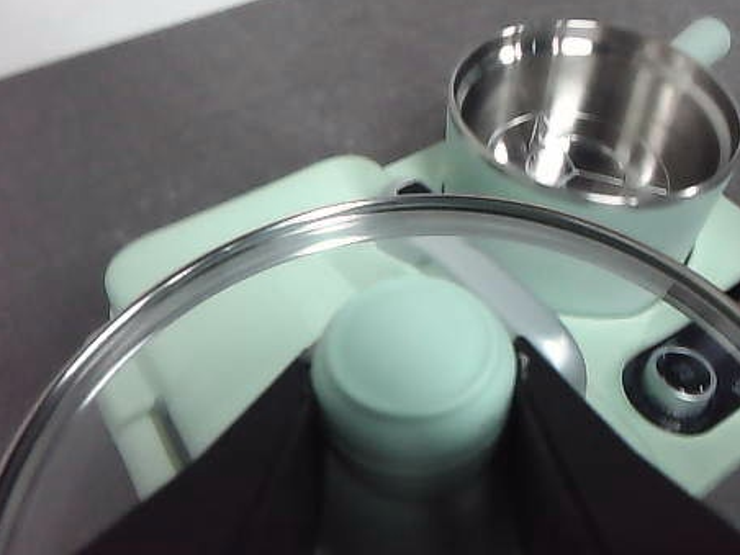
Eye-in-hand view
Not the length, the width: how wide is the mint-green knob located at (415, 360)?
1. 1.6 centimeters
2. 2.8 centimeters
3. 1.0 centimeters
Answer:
2.
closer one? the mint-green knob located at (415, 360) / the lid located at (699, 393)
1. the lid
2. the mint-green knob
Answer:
2.
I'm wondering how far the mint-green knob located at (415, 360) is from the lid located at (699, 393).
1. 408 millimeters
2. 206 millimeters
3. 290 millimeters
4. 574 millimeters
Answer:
3.
